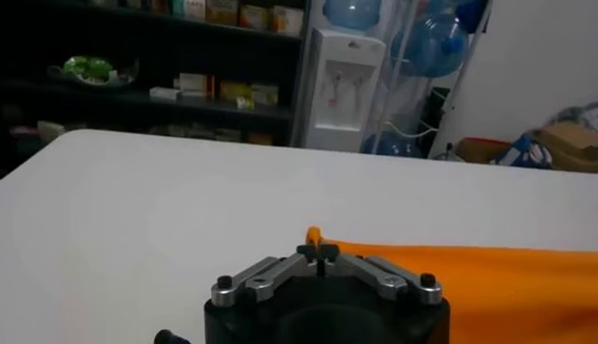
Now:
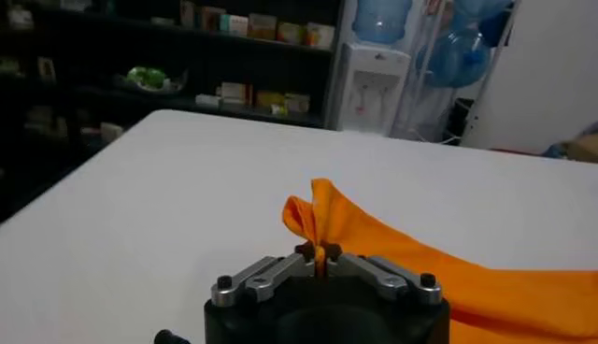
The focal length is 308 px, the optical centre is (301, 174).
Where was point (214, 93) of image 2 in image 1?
[171, 85]
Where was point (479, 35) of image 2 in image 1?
[456, 20]
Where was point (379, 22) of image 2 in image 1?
[352, 6]
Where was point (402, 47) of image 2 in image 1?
[376, 33]
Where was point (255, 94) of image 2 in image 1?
[218, 86]
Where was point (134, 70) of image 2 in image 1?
[72, 60]
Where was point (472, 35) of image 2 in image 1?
[449, 20]
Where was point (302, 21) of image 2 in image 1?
[267, 4]
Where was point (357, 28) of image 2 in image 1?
[328, 12]
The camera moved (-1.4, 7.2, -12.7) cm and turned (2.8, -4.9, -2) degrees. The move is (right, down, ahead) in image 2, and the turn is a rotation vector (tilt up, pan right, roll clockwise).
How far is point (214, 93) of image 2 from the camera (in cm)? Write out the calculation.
Same point in image 1: (171, 85)
Lens distortion: small
With the camera's turn undone = (171, 85) rotated by (-2.8, 4.9, 2) degrees = (205, 100)
Parallax in x = 205 − 214 = -9 px, too small to triangulate
Estimated depth ≈ 190.7 cm
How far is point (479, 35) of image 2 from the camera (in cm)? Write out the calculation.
Same point in image 1: (456, 20)
Lens distortion: small
With the camera's turn undone = (456, 20) rotated by (-2.8, 4.9, 2) degrees = (492, 37)
Parallax in x = 492 − 479 = 13 px
Pixels from centre = 492 − 301 = 191 px
Depth = (focal length × move right − pixels from centre × move ahead) / parallax = (308 × (-1.4) − 191 × (-12.7)) / 13 = (-431.2 − (-2425.7)) / 13 = 1994.5 / 13 = 153.4 cm
